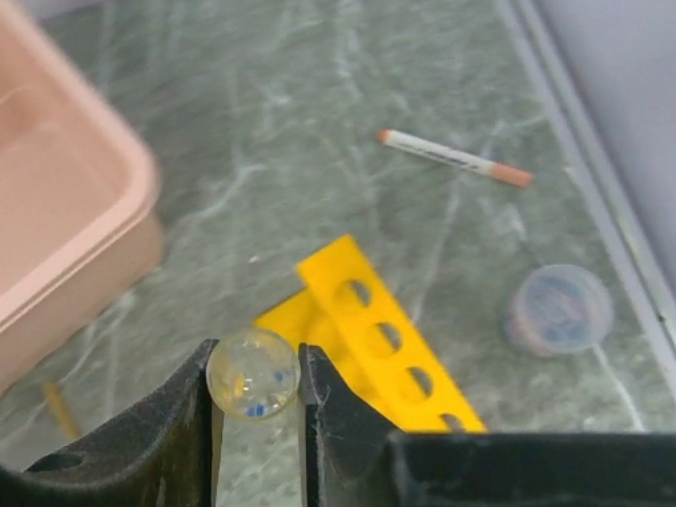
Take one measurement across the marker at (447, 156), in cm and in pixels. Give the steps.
Actual span ≈ 12.4 cm
Edge pixels: (378, 134), (529, 182)
Apparent span = √((529 − 378)² + (182 − 134)²) = 158 px
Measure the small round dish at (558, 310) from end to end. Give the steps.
Actual span ≈ 6.6 cm
Edge pixels: (508, 310), (612, 310)
Apparent span = 612 − 508 = 104 px
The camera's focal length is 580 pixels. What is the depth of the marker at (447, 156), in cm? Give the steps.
Depth = focal length × actual span ÷ apparent span = 580 × 12.4 ÷ 158 = 45.5 cm
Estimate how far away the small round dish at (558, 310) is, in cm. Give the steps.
Depth = focal length × actual span ÷ apparent span = 580 × 6.6 ÷ 104 = 36.8 cm
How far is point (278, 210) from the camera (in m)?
0.460
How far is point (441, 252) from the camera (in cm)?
44.7
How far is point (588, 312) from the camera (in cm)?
38.4
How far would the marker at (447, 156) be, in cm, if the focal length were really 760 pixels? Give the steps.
Depth = focal length × actual span ÷ apparent span = 760 × 12.4 ÷ 158 = 59.6 cm
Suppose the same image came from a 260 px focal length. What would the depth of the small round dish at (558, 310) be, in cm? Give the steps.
Depth = focal length × actual span ÷ apparent span = 260 × 6.6 ÷ 104 = 16.5 cm
